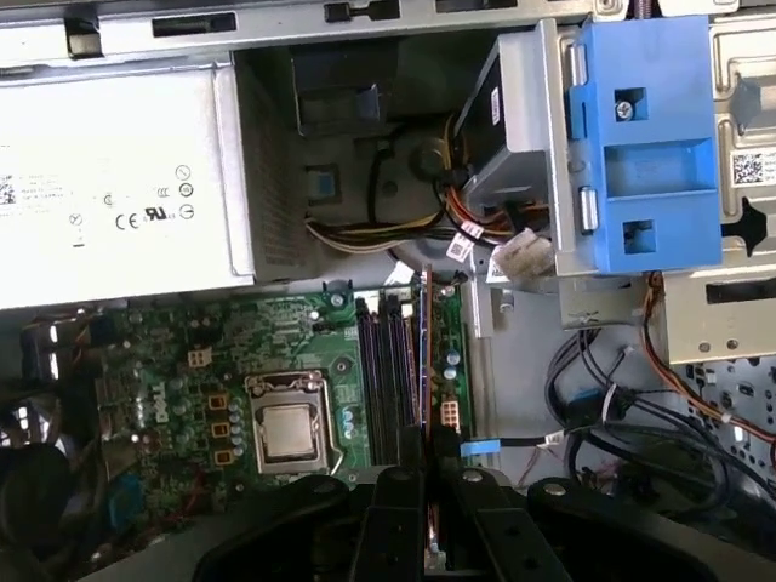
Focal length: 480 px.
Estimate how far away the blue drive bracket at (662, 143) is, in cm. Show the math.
Actual size ≈ 4.4 cm
Opposite edges: (577, 150), (716, 140)
Apparent size = √((716 − 577)² + (150 − 140)²) = 139 px
Depth = focal length × actual size ÷ apparent size = 480 × 4.4 ÷ 139 = 15.2 cm
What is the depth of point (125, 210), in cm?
16.6
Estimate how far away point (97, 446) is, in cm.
26.3
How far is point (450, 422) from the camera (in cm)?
30.5
